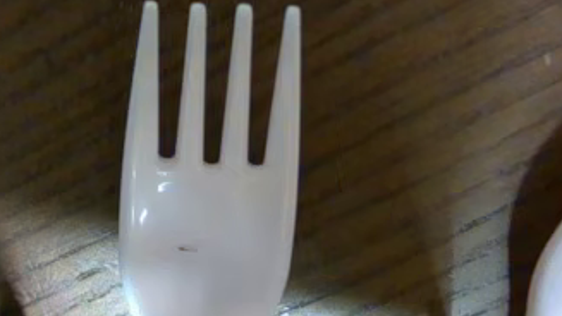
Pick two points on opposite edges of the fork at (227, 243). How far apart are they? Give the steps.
Real size ≈ 2.7 cm
Edge pixels: (120, 239), (290, 246)
Apparent size = √((290 − 120)² + (246 − 239)²) = 170 px
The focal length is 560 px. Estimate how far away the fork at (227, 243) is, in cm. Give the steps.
Distance from the camera = focal length × real size ÷ apparent size = 560 × 2.7 ÷ 170 = 8.9 cm
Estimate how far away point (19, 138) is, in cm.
8.2
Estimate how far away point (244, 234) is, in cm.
8.7
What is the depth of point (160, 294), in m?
0.092
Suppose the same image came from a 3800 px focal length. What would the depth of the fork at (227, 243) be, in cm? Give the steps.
Distance from the camera = focal length × real size ÷ apparent size = 3800 × 2.7 ÷ 170 = 60.4 cm
